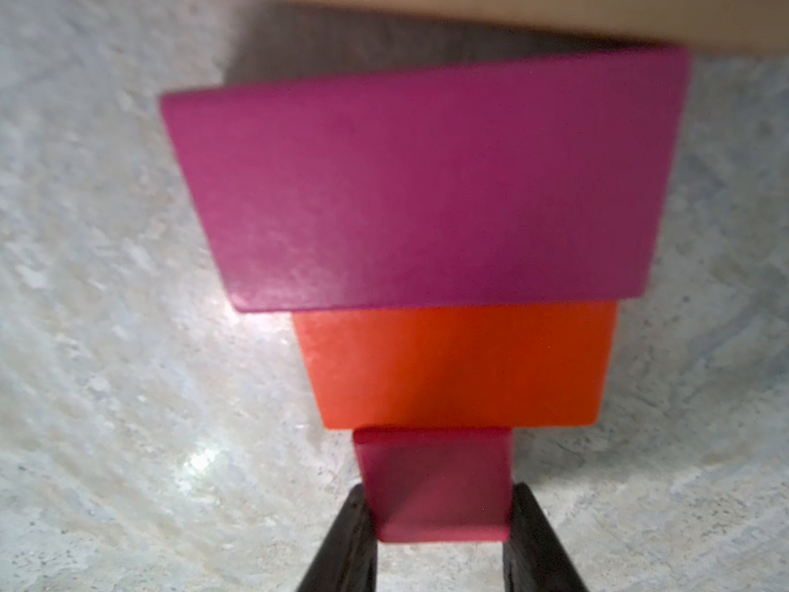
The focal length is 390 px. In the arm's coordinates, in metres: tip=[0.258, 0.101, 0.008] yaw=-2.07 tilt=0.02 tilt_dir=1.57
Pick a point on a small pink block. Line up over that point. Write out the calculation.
Small pink block: at (434, 486)
Where the gripper would land: (436, 535)
Error right in the picture ≈ 0.000 m
Error up in the picture ≈ 0.021 m
Picture right, in the arm's axes = (cos(yaw), sin(yaw)) = (cos(-2.07), sin(-2.07)) = (-0.479, -0.878)
Picture up, in the arm's axes = (-sin(yaw), cos(yaw)) = (0.878, -0.479)
Move = error right * picture right + error up * picture up = 0.000 * (-0.479, -0.878) + 0.021 * (0.878, -0.479) = (0.018, -0.010) m
Target = tip + move = (0.258, 0.101) + (0.018, -0.010) = (0.276, 0.091) m
Distance to move = sqrt(0.018^2 + (-0.010)^2) = 0.021 m
Lined up before the move (within 0.02 m)? 0.021 >= 0.02, so no
